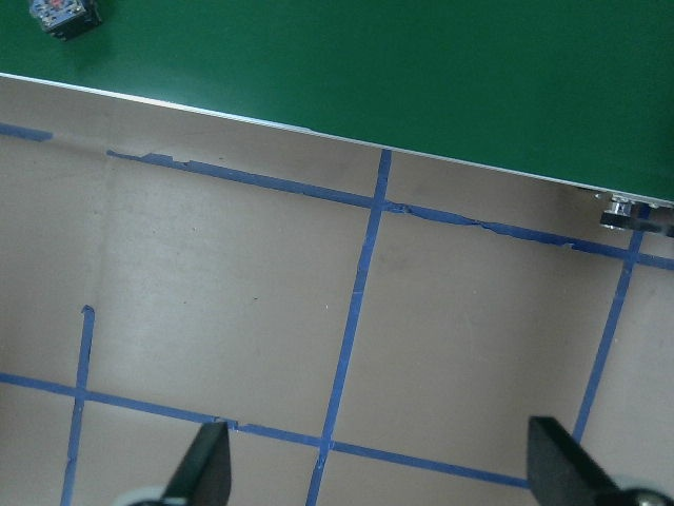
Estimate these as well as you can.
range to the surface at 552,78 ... 36.0 cm.
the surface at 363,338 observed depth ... 46.8 cm.
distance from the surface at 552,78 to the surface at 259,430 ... 40.5 cm.
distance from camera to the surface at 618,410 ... 47.4 cm.
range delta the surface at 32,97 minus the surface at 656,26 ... 8.7 cm.
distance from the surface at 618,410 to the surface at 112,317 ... 49.8 cm.
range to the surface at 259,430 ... 48.5 cm.
